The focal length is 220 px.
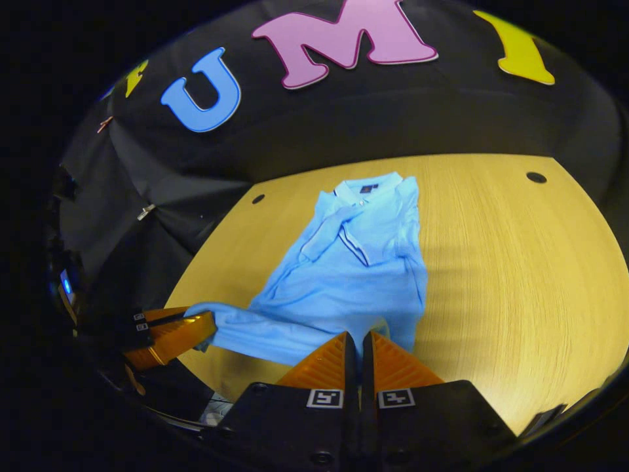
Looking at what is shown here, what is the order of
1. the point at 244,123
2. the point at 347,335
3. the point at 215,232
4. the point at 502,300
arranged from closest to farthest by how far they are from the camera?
the point at 347,335 → the point at 502,300 → the point at 244,123 → the point at 215,232

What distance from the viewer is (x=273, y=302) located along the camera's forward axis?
1.062ft

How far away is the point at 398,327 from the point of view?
21.3 centimetres

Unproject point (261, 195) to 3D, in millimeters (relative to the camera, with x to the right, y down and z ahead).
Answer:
(-192, -161, 726)

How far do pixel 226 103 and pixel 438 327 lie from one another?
0.72 m

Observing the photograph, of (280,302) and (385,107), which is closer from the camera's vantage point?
(280,302)

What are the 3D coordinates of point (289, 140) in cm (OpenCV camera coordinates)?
(-8.6, -31.9, 56.8)

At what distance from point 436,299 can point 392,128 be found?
1.535 feet

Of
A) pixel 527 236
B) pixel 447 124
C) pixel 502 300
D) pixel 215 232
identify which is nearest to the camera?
pixel 502 300

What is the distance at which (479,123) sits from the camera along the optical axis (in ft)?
1.06

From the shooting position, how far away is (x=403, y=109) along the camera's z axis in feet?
1.24

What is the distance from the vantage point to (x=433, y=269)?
254 mm

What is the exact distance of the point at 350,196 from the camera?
0.47 m

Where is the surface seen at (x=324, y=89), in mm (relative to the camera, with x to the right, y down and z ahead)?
(-1, -389, 382)

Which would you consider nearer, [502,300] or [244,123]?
[502,300]

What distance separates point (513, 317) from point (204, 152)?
0.94 meters

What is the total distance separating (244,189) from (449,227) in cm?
79.7

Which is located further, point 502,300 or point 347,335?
point 502,300

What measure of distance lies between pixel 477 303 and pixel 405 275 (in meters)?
0.11

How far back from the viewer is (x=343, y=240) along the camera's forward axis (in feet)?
1.19

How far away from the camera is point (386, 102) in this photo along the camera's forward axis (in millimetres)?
377

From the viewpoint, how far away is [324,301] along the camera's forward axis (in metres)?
0.29

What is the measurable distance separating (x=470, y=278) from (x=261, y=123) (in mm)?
639
